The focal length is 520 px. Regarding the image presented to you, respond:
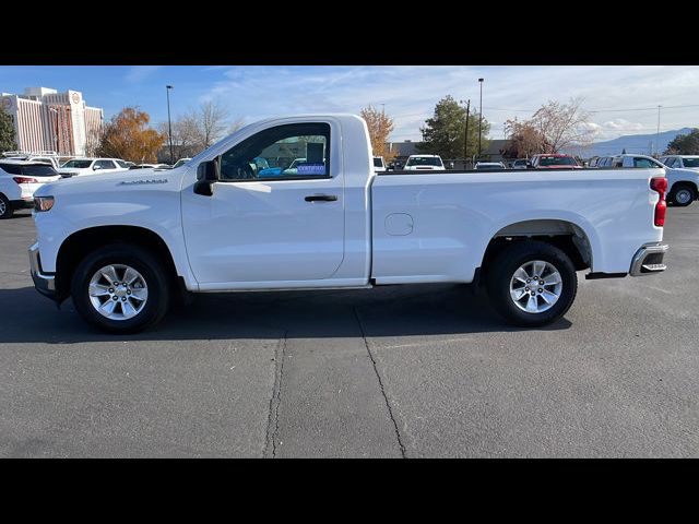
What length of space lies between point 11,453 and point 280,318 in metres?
3.00

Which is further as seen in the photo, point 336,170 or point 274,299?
point 274,299

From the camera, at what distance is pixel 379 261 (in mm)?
5176

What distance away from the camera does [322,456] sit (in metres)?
3.08

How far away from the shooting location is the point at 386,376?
423 cm

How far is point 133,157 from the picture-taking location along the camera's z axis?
5678 centimetres

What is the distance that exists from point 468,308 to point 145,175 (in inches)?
150

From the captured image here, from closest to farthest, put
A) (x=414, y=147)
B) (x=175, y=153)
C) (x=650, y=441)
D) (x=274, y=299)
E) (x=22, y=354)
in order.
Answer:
(x=650, y=441) < (x=22, y=354) < (x=274, y=299) < (x=175, y=153) < (x=414, y=147)

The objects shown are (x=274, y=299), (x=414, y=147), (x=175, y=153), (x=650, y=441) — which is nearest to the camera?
(x=650, y=441)

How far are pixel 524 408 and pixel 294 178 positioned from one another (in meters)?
2.93

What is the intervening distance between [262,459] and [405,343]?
221 centimetres

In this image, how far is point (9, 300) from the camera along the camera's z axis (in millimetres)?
6527

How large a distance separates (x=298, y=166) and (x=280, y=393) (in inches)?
90.6

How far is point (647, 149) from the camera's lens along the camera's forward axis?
76500 millimetres

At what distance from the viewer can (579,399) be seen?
12.4 feet

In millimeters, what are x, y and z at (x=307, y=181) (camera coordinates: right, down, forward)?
(-407, -776, 5070)

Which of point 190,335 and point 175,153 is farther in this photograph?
point 175,153

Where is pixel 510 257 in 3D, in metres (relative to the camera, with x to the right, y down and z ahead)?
(1.63, -0.05, 5.30)

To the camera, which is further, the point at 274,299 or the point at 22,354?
the point at 274,299

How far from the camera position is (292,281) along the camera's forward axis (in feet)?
17.1

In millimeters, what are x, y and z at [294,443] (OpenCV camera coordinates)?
(-339, 1119, 3227)

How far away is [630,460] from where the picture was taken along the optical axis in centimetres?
301

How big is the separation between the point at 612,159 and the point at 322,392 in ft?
65.8
